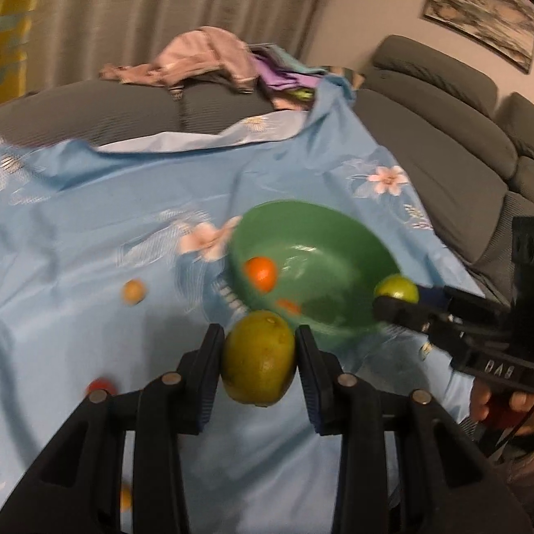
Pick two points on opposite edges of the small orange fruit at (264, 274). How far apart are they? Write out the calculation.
Real span ≈ 4.3 cm
Edge pixels: (253, 257), (273, 289)
Span in the image = √((273 - 253)² + (289 - 257)²) = 38 px
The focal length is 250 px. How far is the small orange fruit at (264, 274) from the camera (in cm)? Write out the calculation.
Distance from the camera = focal length × real span / span in the image = 250 × 4.3 / 38 = 28.3 cm
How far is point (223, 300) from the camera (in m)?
0.26
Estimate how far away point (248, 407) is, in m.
0.21
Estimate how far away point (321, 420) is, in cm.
6.5
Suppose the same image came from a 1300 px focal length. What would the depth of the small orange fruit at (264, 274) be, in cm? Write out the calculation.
Distance from the camera = focal length × real span / span in the image = 1300 × 4.3 / 38 = 147.1 cm
